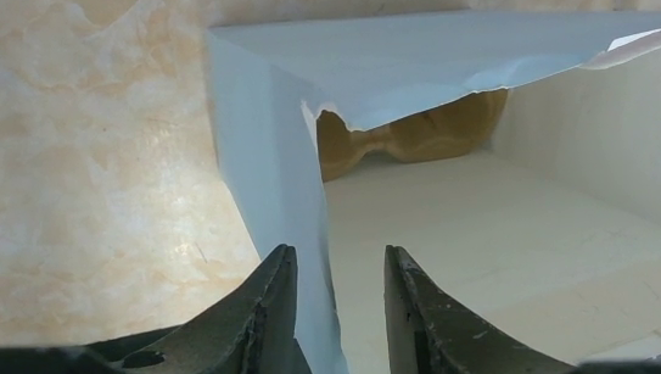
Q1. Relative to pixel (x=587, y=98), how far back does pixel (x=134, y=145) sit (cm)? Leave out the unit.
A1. 5.5

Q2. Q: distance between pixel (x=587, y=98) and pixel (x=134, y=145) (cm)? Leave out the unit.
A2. 29.4

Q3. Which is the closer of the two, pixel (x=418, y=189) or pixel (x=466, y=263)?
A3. pixel (x=466, y=263)

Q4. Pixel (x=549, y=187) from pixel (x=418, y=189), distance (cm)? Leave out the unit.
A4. 8.6

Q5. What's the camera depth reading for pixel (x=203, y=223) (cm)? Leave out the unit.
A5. 39.9

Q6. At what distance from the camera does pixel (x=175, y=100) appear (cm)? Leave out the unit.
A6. 36.4

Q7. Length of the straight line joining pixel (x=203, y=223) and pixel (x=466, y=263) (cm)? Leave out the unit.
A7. 21.4

